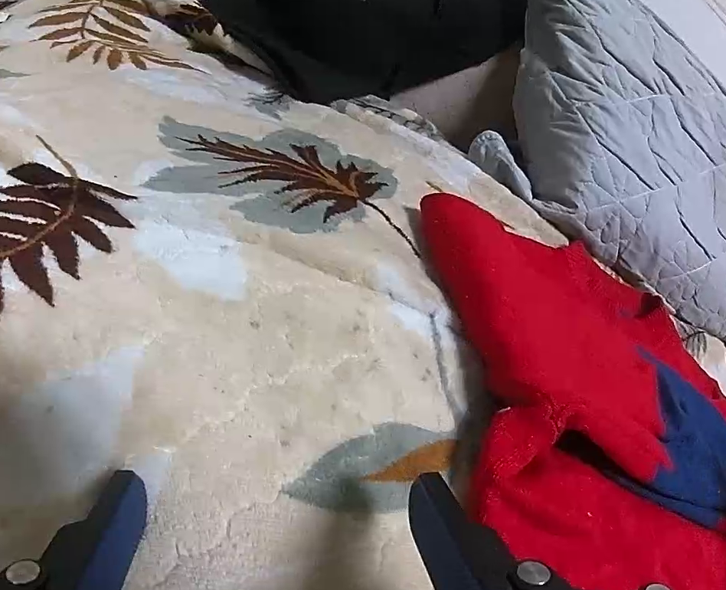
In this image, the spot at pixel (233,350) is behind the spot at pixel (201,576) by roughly 6 cm.
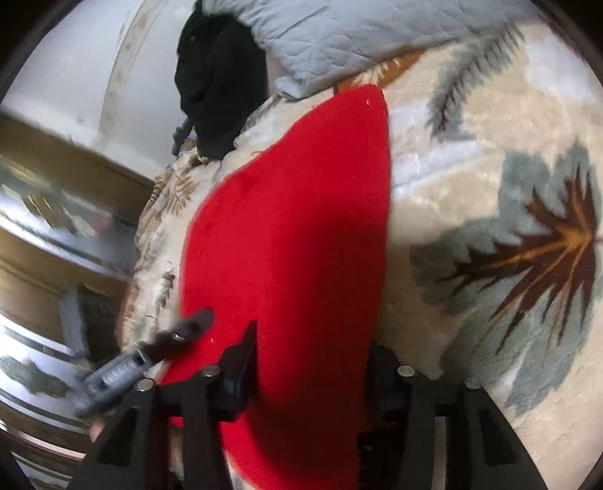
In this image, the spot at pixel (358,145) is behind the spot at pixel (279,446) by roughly 5 cm.
